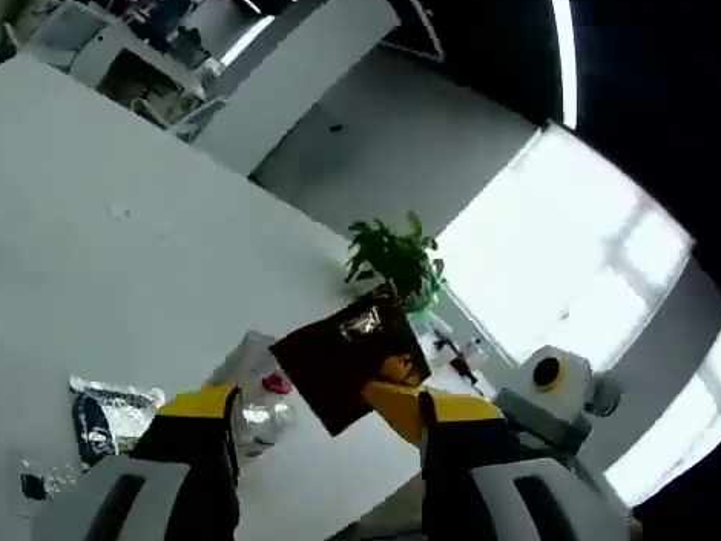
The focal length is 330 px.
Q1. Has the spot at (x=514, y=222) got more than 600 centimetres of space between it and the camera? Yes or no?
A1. no

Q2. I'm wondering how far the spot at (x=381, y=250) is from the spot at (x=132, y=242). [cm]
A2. Looks like 82 centimetres.

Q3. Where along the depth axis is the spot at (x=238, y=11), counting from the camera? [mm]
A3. The camera is 3773 millimetres from the spot at (x=238, y=11).

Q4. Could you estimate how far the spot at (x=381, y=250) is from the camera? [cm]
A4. Looks like 113 centimetres.

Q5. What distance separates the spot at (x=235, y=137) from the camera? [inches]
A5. Somewhere near 110 inches.

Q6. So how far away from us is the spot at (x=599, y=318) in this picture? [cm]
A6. The depth is 196 centimetres.

